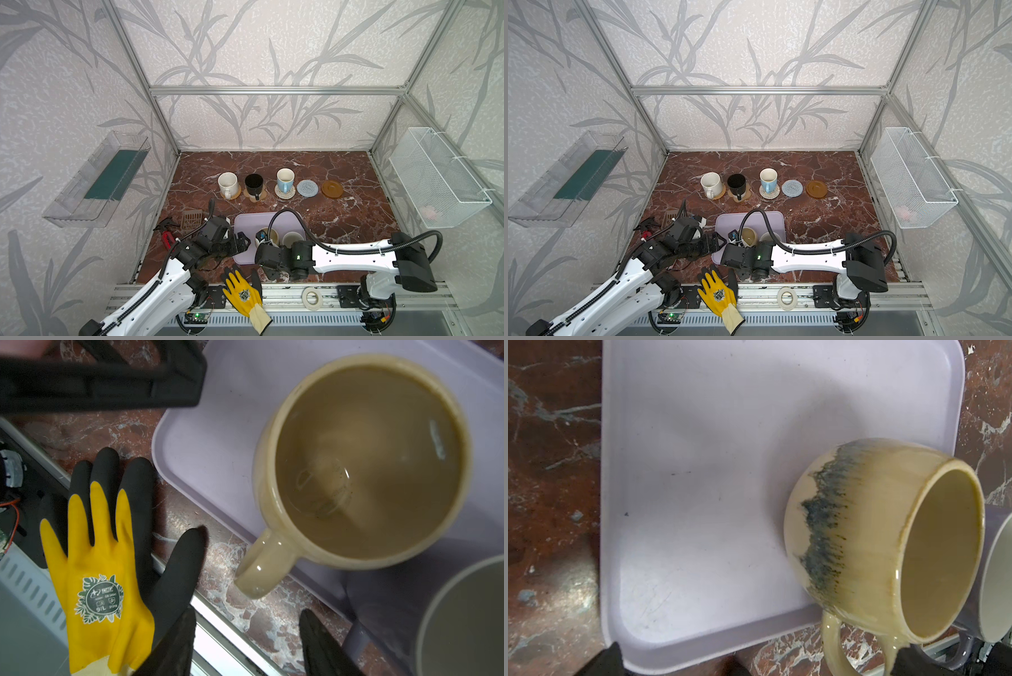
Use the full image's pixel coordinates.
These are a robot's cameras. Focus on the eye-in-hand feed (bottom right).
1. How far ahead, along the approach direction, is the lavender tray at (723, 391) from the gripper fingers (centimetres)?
roughly 11.3 centimetres
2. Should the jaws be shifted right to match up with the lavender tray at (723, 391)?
no
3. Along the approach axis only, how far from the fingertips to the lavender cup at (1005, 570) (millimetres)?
roughly 119 millimetres
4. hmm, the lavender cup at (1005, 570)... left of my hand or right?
right
